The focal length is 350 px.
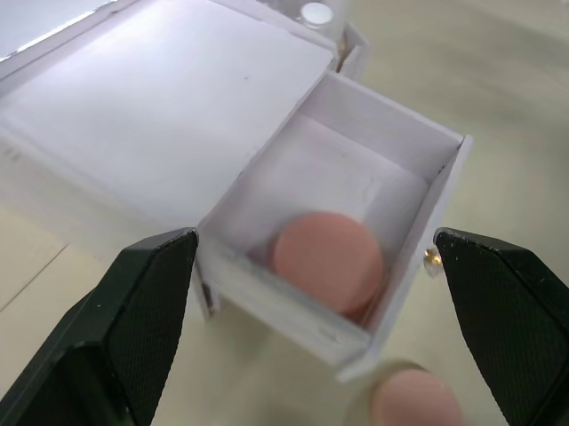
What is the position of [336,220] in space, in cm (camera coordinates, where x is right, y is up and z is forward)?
(2.6, -0.6, 17.9)

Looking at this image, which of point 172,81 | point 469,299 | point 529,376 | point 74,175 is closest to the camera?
point 529,376

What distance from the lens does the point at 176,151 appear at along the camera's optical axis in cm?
16.2

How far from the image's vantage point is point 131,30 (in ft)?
0.684

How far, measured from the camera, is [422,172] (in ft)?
0.729

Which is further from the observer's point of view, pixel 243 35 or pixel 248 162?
pixel 243 35

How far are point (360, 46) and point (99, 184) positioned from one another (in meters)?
0.266

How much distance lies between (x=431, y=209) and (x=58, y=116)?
0.188 meters

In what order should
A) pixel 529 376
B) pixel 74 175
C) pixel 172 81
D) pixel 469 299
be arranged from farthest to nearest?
pixel 172 81 > pixel 74 175 > pixel 469 299 > pixel 529 376

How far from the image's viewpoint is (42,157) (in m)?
0.152

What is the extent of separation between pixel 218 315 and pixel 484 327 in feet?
0.574

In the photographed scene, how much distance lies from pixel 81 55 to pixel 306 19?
0.482 feet

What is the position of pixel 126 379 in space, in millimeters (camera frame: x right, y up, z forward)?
(-27, -30, 60)

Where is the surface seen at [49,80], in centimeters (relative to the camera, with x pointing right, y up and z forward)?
(-12.3, 6.7, 18.1)

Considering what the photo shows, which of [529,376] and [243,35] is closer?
[529,376]

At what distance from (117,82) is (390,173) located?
0.167 m

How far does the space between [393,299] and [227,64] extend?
0.505 feet

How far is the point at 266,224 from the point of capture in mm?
197

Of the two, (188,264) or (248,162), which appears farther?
(248,162)

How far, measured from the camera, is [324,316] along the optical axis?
0.140m

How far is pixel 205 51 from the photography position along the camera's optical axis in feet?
0.671

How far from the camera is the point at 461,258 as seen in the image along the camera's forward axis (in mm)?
88

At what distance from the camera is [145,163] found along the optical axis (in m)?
0.156
